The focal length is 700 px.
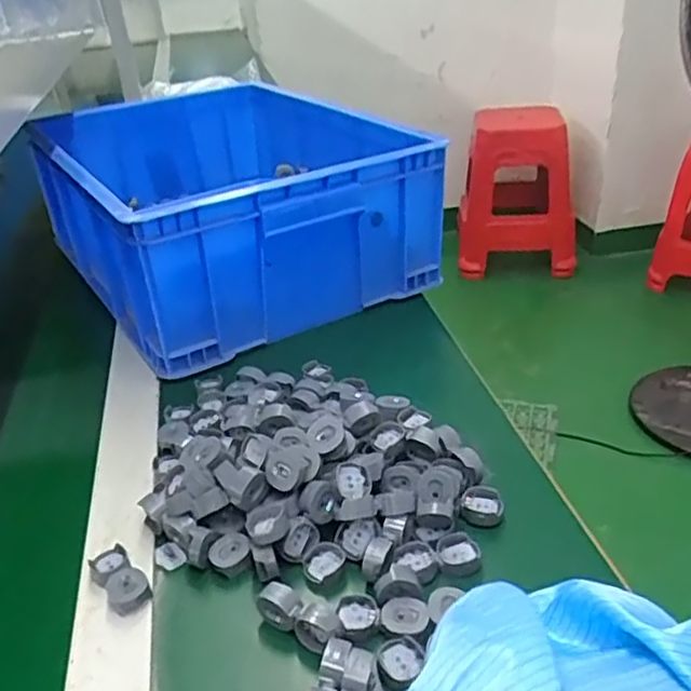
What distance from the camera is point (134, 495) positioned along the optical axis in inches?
20.85

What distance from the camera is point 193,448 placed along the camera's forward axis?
535 millimetres

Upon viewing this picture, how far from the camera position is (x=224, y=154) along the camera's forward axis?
103.0 centimetres

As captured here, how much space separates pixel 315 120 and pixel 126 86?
1.606 ft

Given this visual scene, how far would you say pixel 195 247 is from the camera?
62.3 centimetres

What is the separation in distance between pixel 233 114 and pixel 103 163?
0.648 ft

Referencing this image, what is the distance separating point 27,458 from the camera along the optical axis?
59.5 centimetres

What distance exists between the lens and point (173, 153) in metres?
1.018

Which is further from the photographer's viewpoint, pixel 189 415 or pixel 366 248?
pixel 366 248

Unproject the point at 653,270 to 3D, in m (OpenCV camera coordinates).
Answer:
(0.949, -0.231, 2.155)

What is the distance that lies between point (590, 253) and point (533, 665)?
7.284 feet

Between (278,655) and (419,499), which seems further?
(419,499)

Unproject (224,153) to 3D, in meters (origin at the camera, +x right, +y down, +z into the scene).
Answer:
(-0.179, -0.282, 1.031)

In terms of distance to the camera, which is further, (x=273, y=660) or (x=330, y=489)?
(x=330, y=489)

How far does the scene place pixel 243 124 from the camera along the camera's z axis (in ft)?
3.346

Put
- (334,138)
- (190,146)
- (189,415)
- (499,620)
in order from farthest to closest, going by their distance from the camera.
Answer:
1. (190,146)
2. (334,138)
3. (189,415)
4. (499,620)

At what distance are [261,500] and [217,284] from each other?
9.51 inches

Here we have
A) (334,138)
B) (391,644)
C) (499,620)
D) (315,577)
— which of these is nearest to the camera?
(499,620)

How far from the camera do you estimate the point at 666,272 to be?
2.132 meters

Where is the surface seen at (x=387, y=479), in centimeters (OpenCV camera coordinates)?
(3.0, 9.8, 51.0)

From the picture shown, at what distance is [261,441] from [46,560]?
0.181m

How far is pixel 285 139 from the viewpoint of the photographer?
0.974 metres
